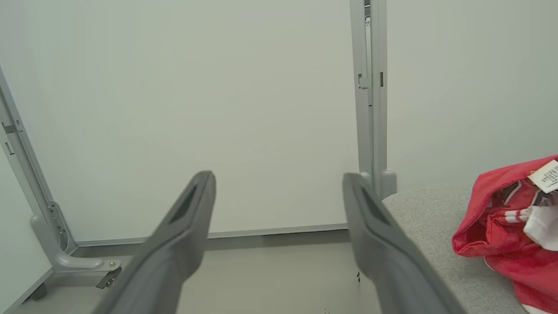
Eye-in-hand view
(1) For this photo, is the spot at <209, 142> or the spot at <190, 232> closer to the camera?
Solution: the spot at <190, 232>
(2) How far from the spot at <247, 305> is the spot at <190, 232>?
Solution: ~0.801 m
(3) Distance of the spot at <443, 82> from the lens?
Solution: ~0.785 m
(4) Estimate the distance from the camera to the spot at <105, 29>.
Solution: ~0.790 m
(5) Judging from the image, how far is the spot at <164, 53> from the spot at <105, 29>?
Solution: ~0.161 m
(6) How far are the spot at <209, 142> and the spot at <312, 15> from each other?
Solution: ~0.424 m
